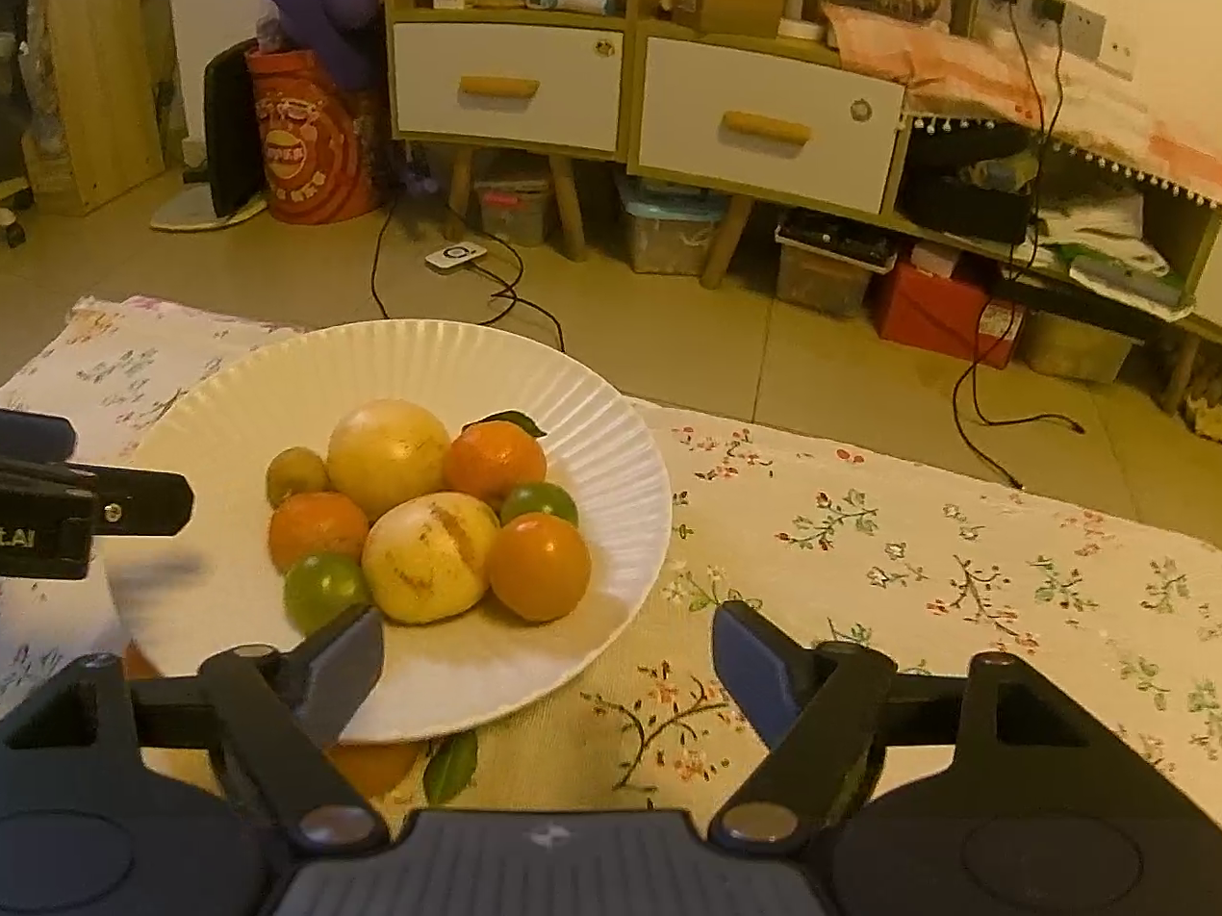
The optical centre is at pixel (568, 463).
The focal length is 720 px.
<question>Give me the signed offset of the green leaf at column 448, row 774 from the camera along each of the axes x right, y down, z forward, in millimeters.</question>
<answer>(-31, 102, 208)</answer>
